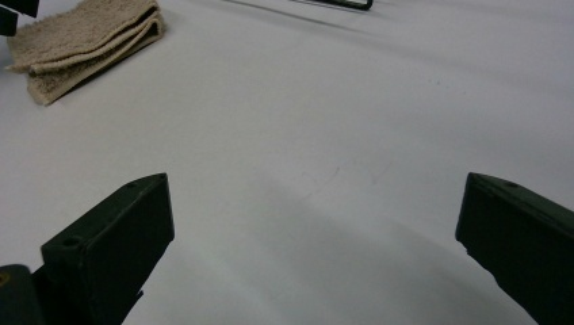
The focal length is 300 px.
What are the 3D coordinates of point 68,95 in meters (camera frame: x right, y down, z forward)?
(-0.182, -0.056, 0.244)

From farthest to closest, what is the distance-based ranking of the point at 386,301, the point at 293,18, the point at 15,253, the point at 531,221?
the point at 293,18 > the point at 15,253 > the point at 386,301 > the point at 531,221

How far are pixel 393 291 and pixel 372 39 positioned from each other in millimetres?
165

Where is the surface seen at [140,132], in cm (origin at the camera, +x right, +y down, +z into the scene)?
(-9.9, -2.0, 19.8)

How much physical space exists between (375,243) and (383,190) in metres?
0.026

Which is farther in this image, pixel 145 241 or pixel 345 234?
pixel 345 234

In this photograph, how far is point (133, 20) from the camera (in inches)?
9.95

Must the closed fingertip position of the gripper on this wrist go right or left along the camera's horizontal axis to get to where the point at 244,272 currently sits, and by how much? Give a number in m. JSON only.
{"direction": "left", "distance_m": 0.027}

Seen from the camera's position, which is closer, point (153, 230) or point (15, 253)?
point (153, 230)

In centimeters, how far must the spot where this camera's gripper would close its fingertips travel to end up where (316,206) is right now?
3.1

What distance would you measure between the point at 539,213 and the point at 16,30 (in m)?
0.425

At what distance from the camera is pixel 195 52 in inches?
9.55

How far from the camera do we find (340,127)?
164 mm

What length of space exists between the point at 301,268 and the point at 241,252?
29mm

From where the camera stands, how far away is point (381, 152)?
0.150 m

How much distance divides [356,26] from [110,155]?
0.637ft

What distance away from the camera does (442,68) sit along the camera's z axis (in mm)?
175

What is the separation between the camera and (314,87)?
18.8 cm

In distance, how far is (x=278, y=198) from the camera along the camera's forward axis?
146 millimetres

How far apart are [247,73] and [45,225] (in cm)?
15.4

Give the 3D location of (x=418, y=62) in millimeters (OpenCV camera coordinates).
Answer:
(82, -62, 182)

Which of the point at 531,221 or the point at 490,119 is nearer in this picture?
the point at 531,221

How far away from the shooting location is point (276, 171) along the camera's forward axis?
0.512 feet

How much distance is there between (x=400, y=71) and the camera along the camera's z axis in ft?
0.593

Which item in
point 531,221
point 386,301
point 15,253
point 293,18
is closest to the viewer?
point 531,221

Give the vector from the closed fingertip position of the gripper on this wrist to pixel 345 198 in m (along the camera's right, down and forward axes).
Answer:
(0.019, 0.010, 0.026)

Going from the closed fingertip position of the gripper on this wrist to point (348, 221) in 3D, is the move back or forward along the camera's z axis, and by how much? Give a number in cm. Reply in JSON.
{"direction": "forward", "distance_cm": 2.0}
